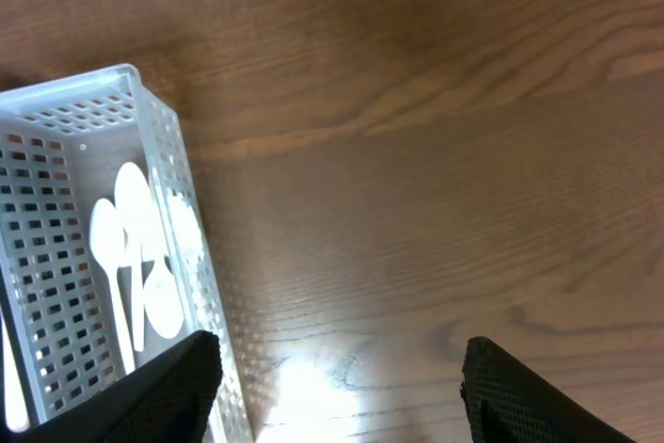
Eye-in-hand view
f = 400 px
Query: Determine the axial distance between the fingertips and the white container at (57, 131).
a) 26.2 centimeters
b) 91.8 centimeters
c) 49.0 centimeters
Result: a
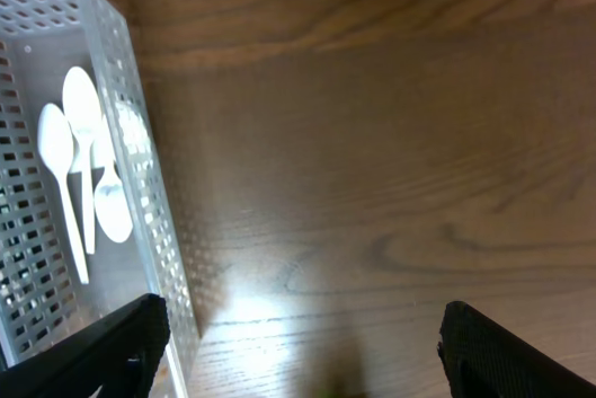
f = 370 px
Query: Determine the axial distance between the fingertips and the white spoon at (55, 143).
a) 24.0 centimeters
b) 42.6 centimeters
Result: a
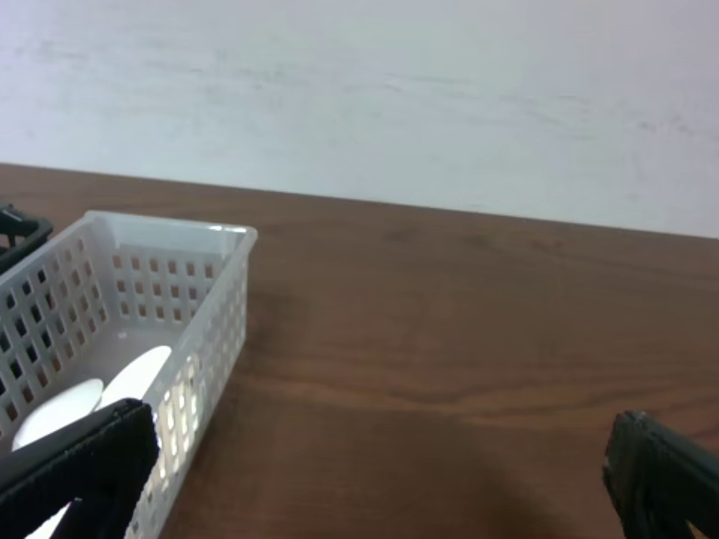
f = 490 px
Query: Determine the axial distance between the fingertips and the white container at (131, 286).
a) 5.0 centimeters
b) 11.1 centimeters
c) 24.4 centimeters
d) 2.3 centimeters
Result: c
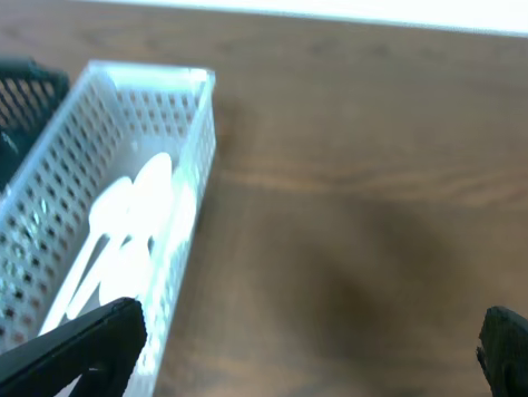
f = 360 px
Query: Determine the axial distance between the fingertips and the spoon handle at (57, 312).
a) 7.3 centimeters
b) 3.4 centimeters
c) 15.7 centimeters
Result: c
